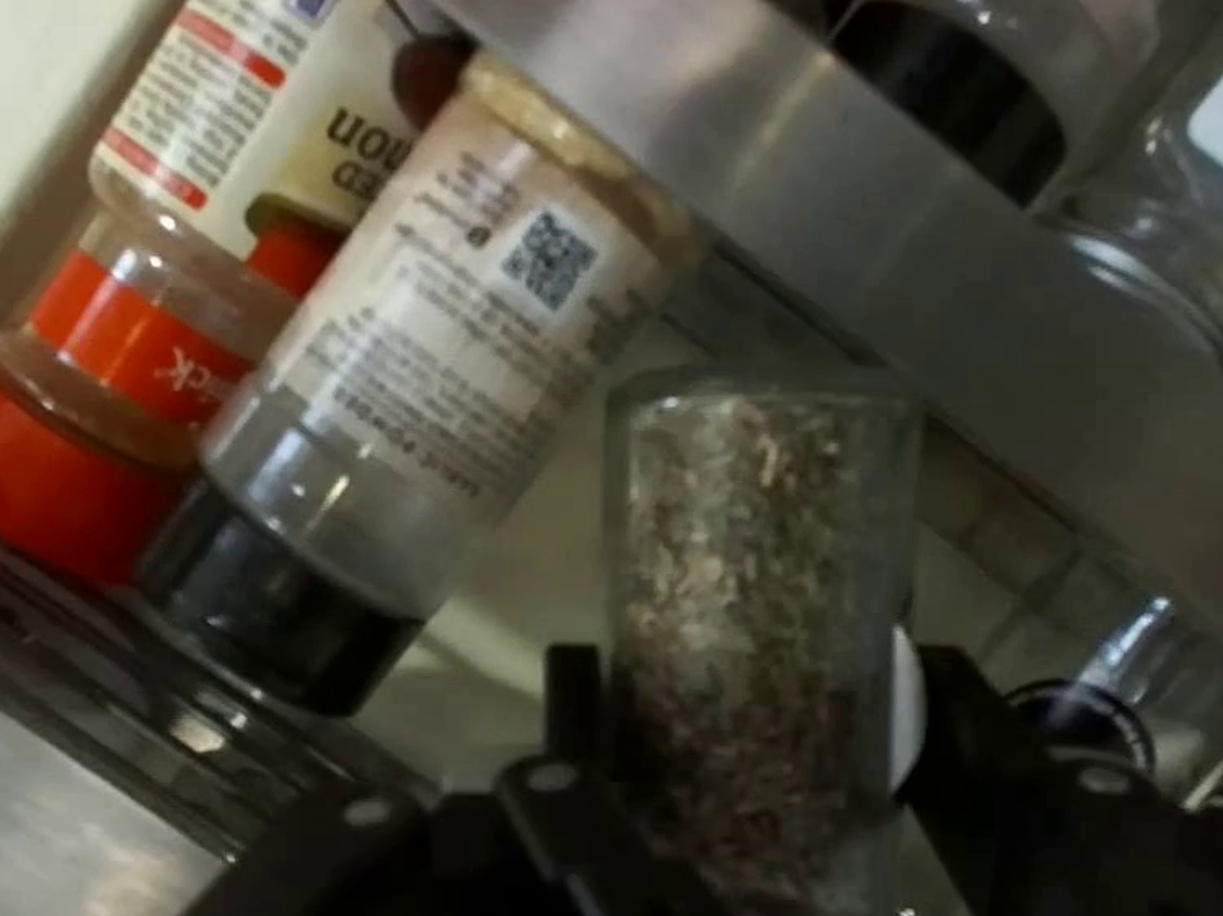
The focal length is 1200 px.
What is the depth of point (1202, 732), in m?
0.20
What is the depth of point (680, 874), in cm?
10.1
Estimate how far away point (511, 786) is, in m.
0.12
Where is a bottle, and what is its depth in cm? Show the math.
Position in the image: (517, 255)
Endpoints: (297, 316), (525, 485)
Apparent size = √((525 - 297)² + (485 - 316)²) = 284 px
Physical size ≈ 4.1 cm
Depth = focal length · physical size / apparent size = 1200 · 4.1 / 284 = 17.3 cm
